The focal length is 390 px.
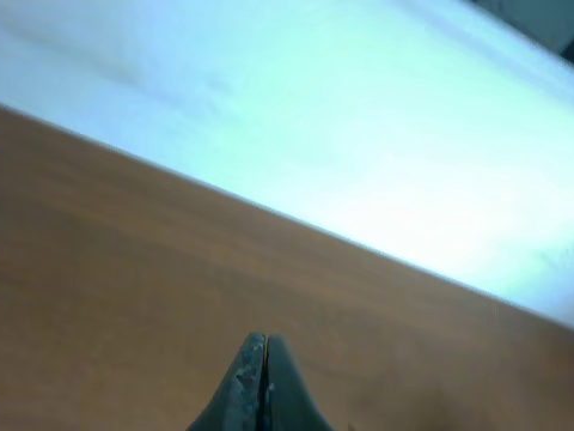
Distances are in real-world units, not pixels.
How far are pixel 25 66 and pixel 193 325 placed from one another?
1.354 ft

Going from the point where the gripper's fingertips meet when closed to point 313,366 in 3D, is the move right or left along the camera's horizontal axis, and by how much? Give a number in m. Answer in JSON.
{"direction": "right", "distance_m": 0.039}

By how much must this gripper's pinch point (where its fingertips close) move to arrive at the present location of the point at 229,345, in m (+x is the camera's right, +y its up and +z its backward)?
(-0.066, -0.122, -0.370)

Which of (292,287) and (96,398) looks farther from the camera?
(292,287)

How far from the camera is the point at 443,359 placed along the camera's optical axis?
2.037ft

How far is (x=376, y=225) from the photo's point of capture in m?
0.680

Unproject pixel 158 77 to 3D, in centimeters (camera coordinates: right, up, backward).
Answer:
(-17.3, 18.6, -51.5)

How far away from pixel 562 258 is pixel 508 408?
29.3 cm

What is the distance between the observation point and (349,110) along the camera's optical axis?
54.0 centimetres

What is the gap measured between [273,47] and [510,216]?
475mm

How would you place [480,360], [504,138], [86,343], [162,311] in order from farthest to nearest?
1. [480,360]
2. [504,138]
3. [162,311]
4. [86,343]

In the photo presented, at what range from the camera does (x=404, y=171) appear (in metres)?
0.605

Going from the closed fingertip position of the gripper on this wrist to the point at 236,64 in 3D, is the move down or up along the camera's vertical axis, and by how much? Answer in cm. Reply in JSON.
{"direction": "up", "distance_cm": 23.0}

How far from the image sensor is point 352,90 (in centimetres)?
52.2

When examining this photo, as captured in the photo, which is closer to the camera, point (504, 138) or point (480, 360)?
point (504, 138)

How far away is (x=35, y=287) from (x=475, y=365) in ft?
2.136

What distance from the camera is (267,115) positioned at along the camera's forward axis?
54.8cm

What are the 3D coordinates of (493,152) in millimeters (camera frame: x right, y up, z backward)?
(302, 92, -579)

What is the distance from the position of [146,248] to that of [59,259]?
10.3 cm

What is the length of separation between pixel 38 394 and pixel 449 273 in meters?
0.682

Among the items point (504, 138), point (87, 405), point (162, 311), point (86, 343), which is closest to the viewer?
point (87, 405)

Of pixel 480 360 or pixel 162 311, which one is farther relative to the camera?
pixel 480 360

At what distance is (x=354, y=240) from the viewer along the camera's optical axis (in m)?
0.704

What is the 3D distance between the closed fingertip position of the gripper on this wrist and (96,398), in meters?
0.352

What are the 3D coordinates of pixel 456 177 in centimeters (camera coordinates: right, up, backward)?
(26.2, 5.9, -61.1)

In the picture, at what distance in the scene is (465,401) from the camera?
0.583 metres

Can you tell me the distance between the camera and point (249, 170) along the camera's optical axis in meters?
0.612
